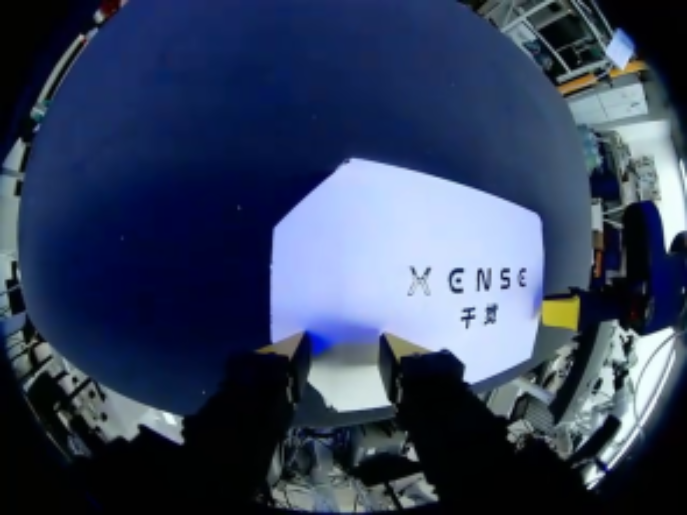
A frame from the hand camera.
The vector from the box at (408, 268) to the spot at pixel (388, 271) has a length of 1.3 centimeters.
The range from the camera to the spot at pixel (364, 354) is 11.8 centimeters.
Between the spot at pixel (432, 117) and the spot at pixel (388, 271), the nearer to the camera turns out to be the spot at pixel (388, 271).
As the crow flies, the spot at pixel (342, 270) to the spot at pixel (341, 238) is 1.6 centimeters.
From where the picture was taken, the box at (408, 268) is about 12.3 centimeters away.
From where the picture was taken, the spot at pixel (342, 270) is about 11.6 centimeters away.
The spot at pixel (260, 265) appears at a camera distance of 14.0 centimeters.
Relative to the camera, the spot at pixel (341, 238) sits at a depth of 11.6 centimeters.
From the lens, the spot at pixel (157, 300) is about 12.0 centimeters away.
